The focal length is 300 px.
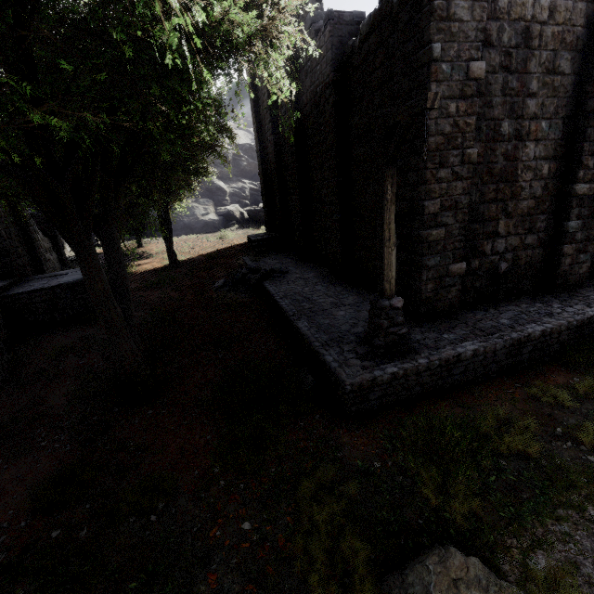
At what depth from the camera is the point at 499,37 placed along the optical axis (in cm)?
653

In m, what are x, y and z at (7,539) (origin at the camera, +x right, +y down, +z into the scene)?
(-4.03, 3.38, 4.14)

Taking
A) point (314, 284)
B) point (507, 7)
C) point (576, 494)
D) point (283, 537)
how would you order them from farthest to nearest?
point (314, 284) → point (507, 7) → point (576, 494) → point (283, 537)

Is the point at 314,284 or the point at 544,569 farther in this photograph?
the point at 314,284

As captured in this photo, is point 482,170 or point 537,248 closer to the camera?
point 482,170

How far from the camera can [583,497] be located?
4.04 meters

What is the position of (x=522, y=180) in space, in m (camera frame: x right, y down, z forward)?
(5.98, -3.08, 7.86)

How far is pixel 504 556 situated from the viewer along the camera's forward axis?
11.3ft

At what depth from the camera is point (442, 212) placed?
7098 mm

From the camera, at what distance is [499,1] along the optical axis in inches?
248

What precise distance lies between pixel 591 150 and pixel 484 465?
8.67m

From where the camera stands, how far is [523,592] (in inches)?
120

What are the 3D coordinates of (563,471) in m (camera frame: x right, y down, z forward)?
(3.95, 2.59, 4.40)

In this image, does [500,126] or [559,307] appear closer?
[500,126]

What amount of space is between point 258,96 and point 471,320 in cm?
2217

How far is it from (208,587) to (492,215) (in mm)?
9453

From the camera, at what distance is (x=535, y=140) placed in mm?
7598

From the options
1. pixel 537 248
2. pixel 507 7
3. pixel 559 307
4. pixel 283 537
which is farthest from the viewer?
pixel 537 248

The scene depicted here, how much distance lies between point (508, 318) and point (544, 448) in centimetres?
403

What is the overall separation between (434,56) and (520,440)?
721 centimetres

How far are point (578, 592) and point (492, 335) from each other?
4865mm

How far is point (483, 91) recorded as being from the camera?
679 cm

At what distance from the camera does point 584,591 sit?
122 inches
